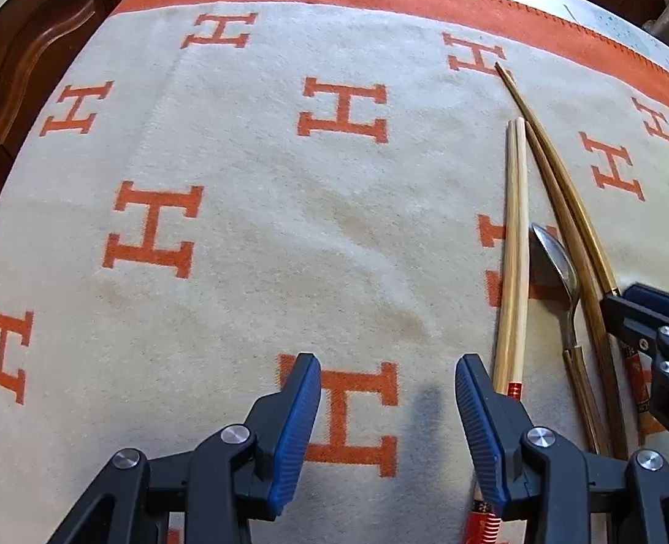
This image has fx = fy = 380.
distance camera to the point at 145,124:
7.0 in
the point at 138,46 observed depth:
8.0 in
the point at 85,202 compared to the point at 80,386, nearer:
The point at 80,386
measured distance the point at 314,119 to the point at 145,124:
3.7 in
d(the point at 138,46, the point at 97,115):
2.6 in
